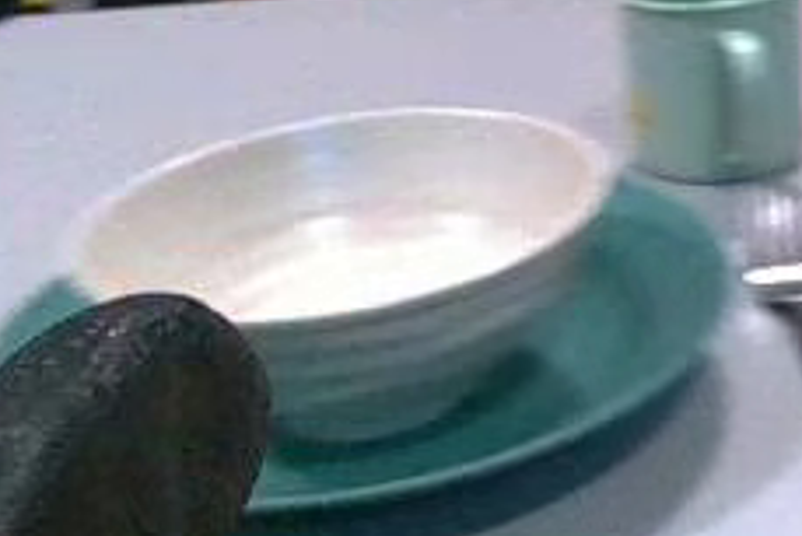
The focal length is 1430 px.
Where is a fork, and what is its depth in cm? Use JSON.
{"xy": [789, 271], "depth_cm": 50.3}
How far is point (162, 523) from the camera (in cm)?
8.5
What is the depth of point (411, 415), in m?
0.396
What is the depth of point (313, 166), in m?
0.476
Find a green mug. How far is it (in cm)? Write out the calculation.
Location: (709, 26)
Edges: (632, 74), (800, 66)
Apparent size = √((800 − 632)² + (74 − 66)²) = 168 px
Real size ≈ 7.0 cm
Depth = focal length × real size ÷ apparent size = 1430 × 7.0 ÷ 168 = 59.6 cm
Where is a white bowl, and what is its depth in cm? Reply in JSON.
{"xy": [383, 250], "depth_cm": 46.0}
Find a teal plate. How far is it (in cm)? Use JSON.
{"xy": [618, 341], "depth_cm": 43.4}
